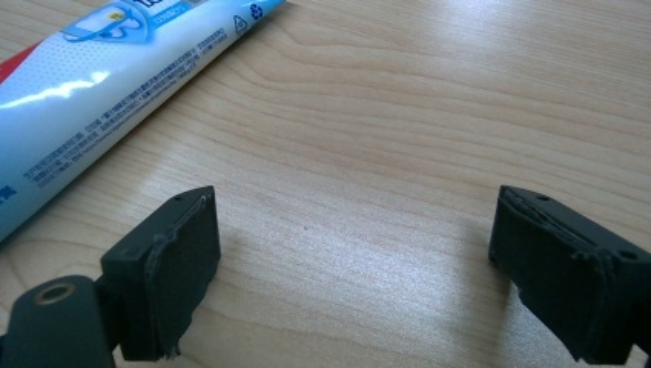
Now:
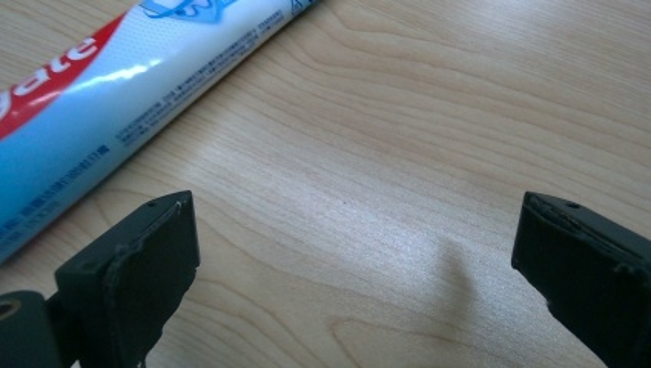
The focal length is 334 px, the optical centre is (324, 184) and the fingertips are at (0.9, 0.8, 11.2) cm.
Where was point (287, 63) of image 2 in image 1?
[234, 83]
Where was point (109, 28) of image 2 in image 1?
[20, 56]
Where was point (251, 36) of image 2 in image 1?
[190, 56]
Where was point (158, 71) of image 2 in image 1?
[78, 97]
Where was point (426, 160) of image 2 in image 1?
[395, 171]
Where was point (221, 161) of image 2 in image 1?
[162, 195]
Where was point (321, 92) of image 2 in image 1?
[273, 110]
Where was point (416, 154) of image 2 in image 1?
[383, 165]
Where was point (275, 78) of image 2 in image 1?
[222, 100]
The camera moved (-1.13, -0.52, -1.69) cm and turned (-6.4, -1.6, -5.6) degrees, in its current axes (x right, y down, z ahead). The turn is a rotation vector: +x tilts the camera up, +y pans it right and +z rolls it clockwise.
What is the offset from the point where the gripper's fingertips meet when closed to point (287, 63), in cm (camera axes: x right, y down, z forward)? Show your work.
Same point in image 1: (234, 83)
Lens distortion: small
Without the rotation = (234, 83) rotated by (6.4, 1.6, 5.6) degrees = (253, 33)
Disparity in x = 253 − 287 = -34 px
Pixels from centre = 253 − 324 = -71 px
Depth = (focal length × move right − pixels from centre × move ahead) / disparity = (334 × (-1.13) − (-71) × (-1.69)) / (-34) = (-377.42 − 119.99) / (-34) = -497.41 / (-34) = 14.6 cm
Right of the camera = (x − centre x) × depth / focal length = (287 − 324) × 14.6 / 334 = -1.6 cm
Down from the camera = (y − centre y) × depth / focal length = (63 − 184) × 14.6 / 334 = -5.3 cm
Offset = (right, down, depth) − fingertips = (-1.6, -5.3, 14.6) − (0.9, 0.8, 11.2) = (-2.5, -6.1, 3.4) cm
If I closed now, would that point be between the fingertips? no
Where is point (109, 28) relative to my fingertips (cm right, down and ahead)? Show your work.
Same point in image 1: (20, 56)
Lens distortion: small
Without the rotation = (20, 56) rotated by (6.4, 1.6, 5.6) degrees = (36, -15)
Disparity in x = 36 − 109 = -73 px
Pixels from centre = 36 − 324 = -288 px
Depth = (focal length × move right − pixels from centre × move ahead) / disparity = (334 × (-1.13) − (-288) × (-1.69)) / (-73) = (-377.42 − 486.72) / (-73) = -864.14 / (-73) = 11.8 cm
Right of the camera = (x − centre x) × depth / focal length = (109 − 324) × 11.8 / 334 = -7.6 cm
Down from the camera = (y − centre y) × depth / focal length = (28 − 184) × 11.8 / 334 = -5.5 cm
Offset = (right, down, depth) − fingertips = (-7.6, -5.5, 11.8) − (0.9, 0.8, 11.2) = (-8.5, -6.3, 0.6) cm
If I closed now, would that point be between the fingertips? no
